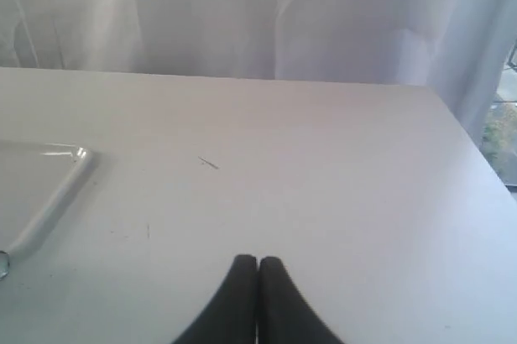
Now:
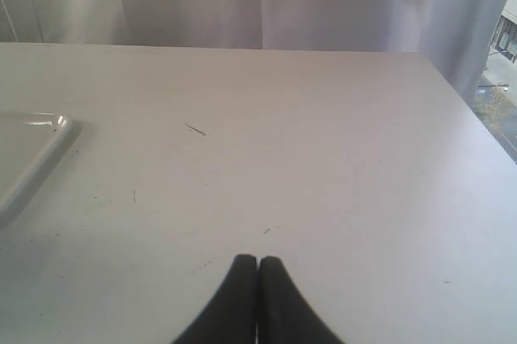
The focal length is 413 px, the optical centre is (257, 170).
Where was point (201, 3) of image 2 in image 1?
[216, 34]
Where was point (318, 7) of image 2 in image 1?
[329, 40]
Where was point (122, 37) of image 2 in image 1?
[140, 64]
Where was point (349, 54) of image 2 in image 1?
[359, 86]
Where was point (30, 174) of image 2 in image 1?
[51, 206]
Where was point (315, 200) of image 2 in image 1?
[323, 239]
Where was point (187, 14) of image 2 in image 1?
[202, 44]
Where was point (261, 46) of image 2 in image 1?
[274, 76]
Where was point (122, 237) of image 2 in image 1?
[137, 274]
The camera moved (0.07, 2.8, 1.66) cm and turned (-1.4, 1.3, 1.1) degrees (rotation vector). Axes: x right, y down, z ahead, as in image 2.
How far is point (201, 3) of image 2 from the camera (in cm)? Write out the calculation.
Same point in image 1: (216, 34)
Lens distortion: small
Without the rotation = (216, 34) rotated by (1.4, -1.3, -1.1) degrees = (203, 23)
Shift in y = 23 - 3 = 20 px
Pixels from centre = 23 - 170 = -147 px
Depth = (focal length * move down - pixels from centre * move ahead) / shift = (413 * 2.8 - (-147) * 1.66) / 20 = (1156.4 - (-244.02)) / 20 = 1400.42 / 20 = 70.0 cm
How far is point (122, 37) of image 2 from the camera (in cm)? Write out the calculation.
Same point in image 1: (140, 64)
Lens distortion: small
Without the rotation = (140, 64) rotated by (1.4, -1.3, -1.1) degrees = (127, 55)
Shift in y = 55 - 37 = 18 px
Pixels from centre = 55 - 170 = -115 px
Depth = (focal length * move down - pixels from centre * move ahead) / shift = (413 * 2.8 - (-115) * 1.66) / 18 = (1156.4 - (-190.9)) / 18 = 1347.3 / 18 = 74.8 cm
